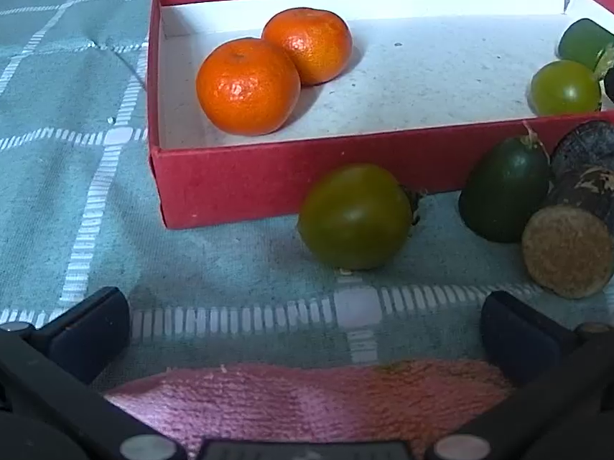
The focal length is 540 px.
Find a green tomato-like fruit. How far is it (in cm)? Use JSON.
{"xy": [355, 216], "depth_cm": 15.7}
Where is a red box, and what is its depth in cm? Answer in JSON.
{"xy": [249, 186], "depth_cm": 18.0}
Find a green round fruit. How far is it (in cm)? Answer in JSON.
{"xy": [565, 87], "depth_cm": 23.0}
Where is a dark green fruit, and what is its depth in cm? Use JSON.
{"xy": [508, 186], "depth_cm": 17.2}
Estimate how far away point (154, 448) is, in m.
0.061
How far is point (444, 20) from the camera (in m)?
0.352
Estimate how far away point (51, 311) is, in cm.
15.2
